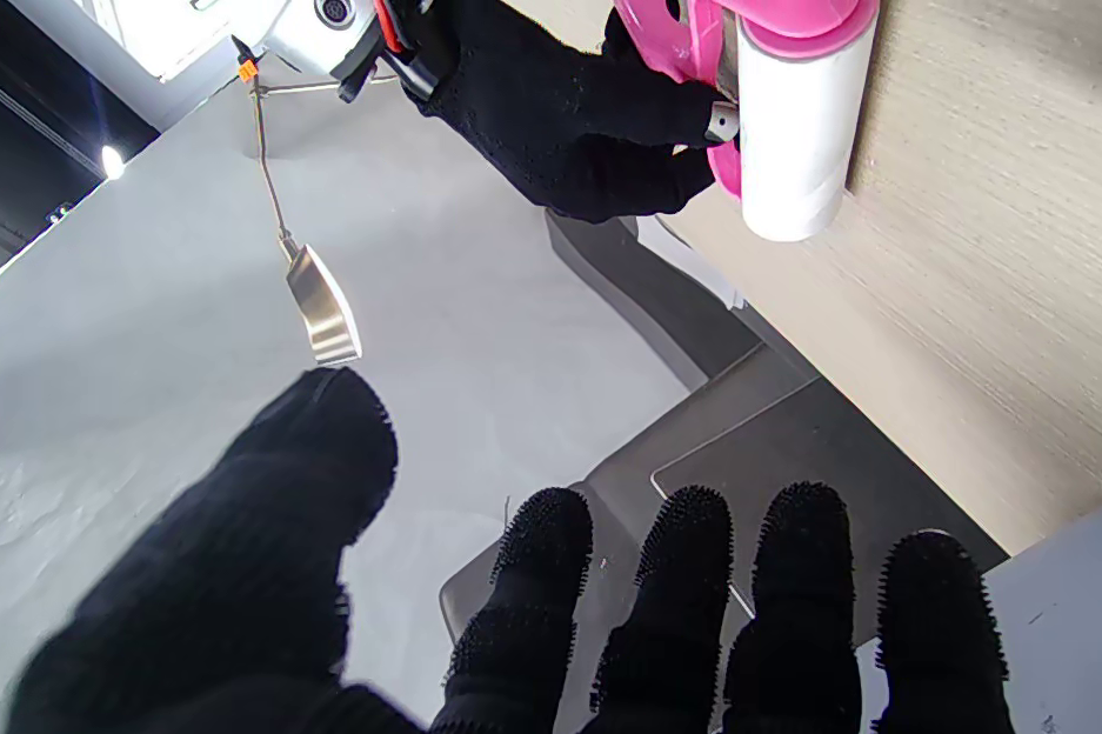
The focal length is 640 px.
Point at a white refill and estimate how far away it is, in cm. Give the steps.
Location: (799, 92)
Opposite edges: (741, 131), (855, 131)
Span in the image = 855 - 741 = 114 px
True span ≈ 4.2 cm
Distance = focal length × true span / span in the image = 640 × 4.2 / 114 = 23.6 cm
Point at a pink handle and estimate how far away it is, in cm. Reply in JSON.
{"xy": [679, 48], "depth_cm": 26.9}
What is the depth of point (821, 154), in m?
0.245
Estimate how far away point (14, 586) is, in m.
0.692
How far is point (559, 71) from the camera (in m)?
0.245
